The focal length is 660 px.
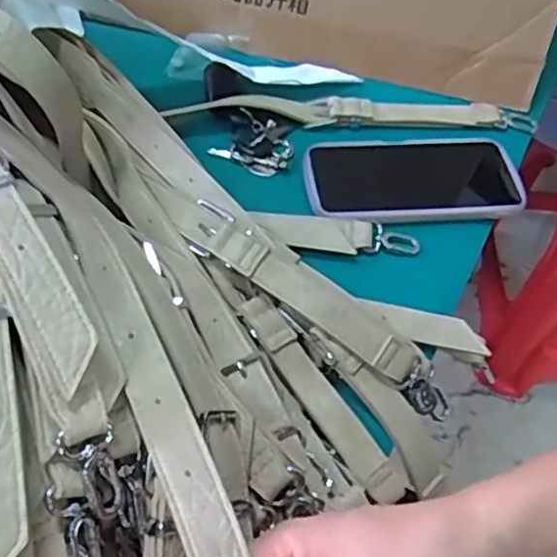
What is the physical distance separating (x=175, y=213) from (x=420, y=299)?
19.9 centimetres

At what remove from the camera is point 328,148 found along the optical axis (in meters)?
0.55

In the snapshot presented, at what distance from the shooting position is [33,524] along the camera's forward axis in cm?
26.8

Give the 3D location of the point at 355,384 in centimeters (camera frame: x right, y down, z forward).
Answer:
(4.8, 6.6, 41.0)

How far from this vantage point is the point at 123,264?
347 mm

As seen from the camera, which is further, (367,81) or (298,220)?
(367,81)

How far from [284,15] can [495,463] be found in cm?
88.3

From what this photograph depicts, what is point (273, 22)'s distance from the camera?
64.2cm

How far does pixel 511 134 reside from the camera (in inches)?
23.33

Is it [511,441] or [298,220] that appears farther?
[511,441]

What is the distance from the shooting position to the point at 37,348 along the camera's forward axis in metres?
0.27

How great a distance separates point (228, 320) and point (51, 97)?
0.16 m

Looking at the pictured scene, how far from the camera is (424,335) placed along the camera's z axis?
0.45 meters

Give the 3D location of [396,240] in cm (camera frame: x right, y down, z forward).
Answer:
(8.9, -2.9, 50.0)

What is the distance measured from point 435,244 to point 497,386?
84.2cm

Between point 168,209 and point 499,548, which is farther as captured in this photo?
point 168,209

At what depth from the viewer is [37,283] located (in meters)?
0.28

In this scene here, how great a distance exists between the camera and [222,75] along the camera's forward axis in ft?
1.85

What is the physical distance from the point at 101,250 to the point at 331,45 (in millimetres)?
389

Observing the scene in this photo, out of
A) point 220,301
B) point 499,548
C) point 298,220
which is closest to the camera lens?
point 499,548

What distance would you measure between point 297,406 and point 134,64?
14.98 inches

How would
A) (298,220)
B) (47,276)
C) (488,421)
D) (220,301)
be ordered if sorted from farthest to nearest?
(488,421), (298,220), (220,301), (47,276)

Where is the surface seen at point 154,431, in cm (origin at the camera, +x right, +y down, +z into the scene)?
(-5.5, 6.7, 28.5)
